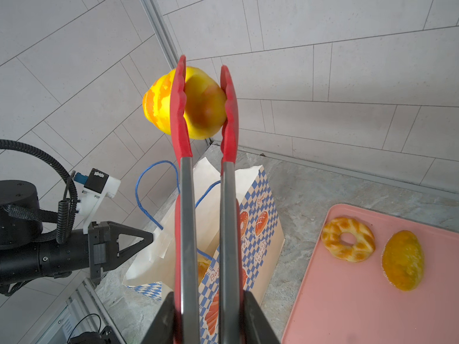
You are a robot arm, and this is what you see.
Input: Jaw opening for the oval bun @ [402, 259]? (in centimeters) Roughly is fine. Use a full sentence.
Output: The oval bun @ [402, 259] has a width of 8 centimeters.
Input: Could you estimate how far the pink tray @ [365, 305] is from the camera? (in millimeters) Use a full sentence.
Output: Looking through the camera, the pink tray @ [365, 305] is about 402 millimeters away.
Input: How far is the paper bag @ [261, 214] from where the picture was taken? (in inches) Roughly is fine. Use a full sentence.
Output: Seen from the camera, the paper bag @ [261, 214] lies at a depth of 15 inches.
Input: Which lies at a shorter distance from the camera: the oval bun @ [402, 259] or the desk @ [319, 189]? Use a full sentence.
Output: For the oval bun @ [402, 259] versus the desk @ [319, 189], closer to the camera is the oval bun.
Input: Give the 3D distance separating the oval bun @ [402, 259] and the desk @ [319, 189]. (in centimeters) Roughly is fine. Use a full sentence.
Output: Between the oval bun @ [402, 259] and the desk @ [319, 189], the distance is 25 centimeters.
